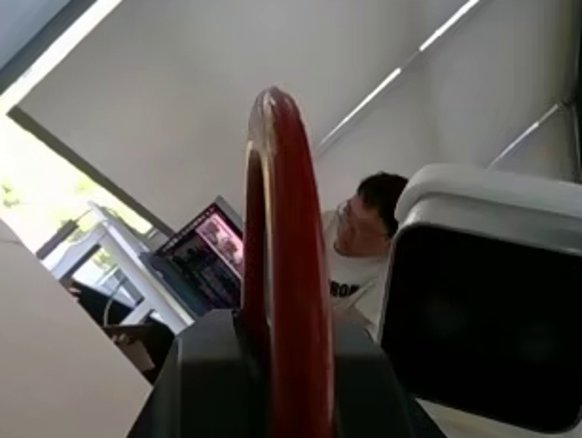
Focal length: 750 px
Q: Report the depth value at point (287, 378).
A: 64 millimetres.
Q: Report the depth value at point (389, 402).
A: 68 millimetres.
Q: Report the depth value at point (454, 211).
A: 161 millimetres.
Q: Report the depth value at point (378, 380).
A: 70 millimetres.
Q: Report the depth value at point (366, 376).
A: 70 millimetres.
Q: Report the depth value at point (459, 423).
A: 188 millimetres.
